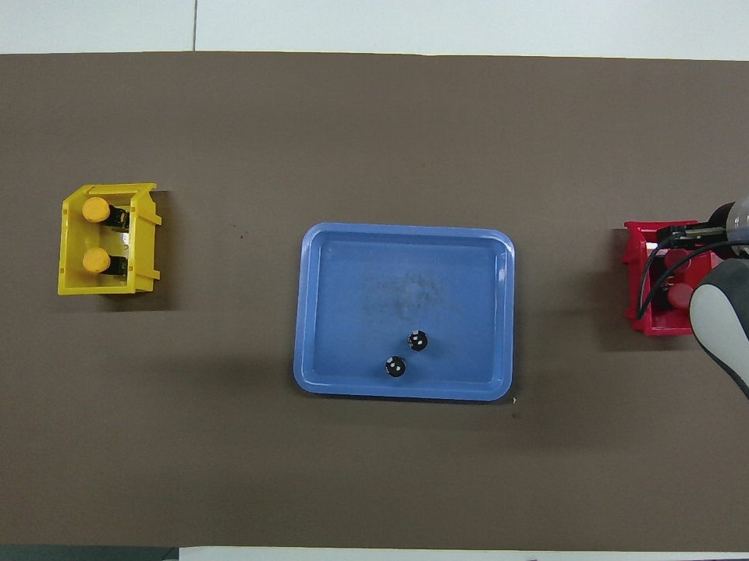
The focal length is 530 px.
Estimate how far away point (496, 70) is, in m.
0.89
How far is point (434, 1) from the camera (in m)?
0.92
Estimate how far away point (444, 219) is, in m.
0.87
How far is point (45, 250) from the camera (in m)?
0.86
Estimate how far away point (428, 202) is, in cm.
87.9
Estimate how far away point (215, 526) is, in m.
0.81
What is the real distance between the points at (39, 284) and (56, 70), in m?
0.36
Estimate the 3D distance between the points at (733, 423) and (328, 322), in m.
0.66
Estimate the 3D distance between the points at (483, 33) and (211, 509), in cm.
88.7
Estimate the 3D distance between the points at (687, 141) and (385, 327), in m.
0.58
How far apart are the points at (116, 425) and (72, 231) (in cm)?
30.3
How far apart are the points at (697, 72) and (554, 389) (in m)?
0.58
